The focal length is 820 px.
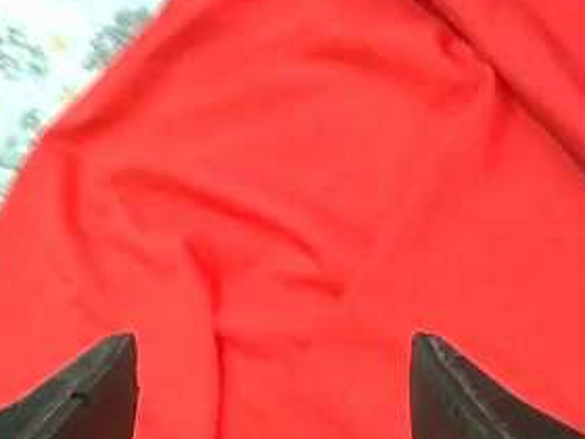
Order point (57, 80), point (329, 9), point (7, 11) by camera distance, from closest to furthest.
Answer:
point (329, 9) < point (57, 80) < point (7, 11)

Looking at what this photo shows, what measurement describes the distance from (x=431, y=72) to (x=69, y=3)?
0.919ft

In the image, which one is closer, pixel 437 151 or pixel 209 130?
pixel 437 151

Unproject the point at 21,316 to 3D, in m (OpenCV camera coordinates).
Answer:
(-0.161, 0.058, 0.483)

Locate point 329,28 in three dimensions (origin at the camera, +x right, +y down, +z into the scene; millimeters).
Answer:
(20, -104, 451)

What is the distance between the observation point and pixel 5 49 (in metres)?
0.583

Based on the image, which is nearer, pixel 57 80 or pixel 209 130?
pixel 209 130

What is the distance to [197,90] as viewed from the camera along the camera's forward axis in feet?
1.584

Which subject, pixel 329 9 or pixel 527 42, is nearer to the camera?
pixel 527 42

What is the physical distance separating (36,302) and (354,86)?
0.733ft

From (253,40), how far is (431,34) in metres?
0.108

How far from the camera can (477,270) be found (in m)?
0.380

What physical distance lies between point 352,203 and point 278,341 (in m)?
0.079

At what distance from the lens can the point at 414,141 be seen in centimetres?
41.8

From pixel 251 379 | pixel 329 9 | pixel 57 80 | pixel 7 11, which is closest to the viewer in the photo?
pixel 251 379

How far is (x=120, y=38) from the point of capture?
1.757 feet

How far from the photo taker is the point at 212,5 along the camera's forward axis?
476 mm

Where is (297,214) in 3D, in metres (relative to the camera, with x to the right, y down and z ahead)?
(0.003, -0.002, 0.425)

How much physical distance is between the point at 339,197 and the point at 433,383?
0.989 feet

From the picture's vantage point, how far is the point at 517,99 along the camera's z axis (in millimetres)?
397

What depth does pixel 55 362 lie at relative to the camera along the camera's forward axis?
1.527 feet

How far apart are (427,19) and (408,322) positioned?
15.9 centimetres

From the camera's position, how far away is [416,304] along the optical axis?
383 millimetres
